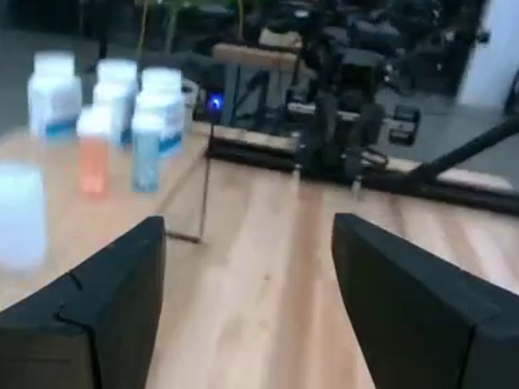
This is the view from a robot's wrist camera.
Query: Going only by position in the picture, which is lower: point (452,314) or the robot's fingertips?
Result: point (452,314)
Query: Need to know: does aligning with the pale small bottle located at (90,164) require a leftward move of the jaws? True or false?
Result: true
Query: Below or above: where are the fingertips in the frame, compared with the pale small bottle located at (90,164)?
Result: below
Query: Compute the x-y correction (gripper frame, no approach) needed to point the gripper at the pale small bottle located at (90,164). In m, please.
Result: 0.112 metres left, 0.082 metres down
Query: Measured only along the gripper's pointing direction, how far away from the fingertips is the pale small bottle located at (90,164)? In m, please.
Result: roughly 0.266 metres
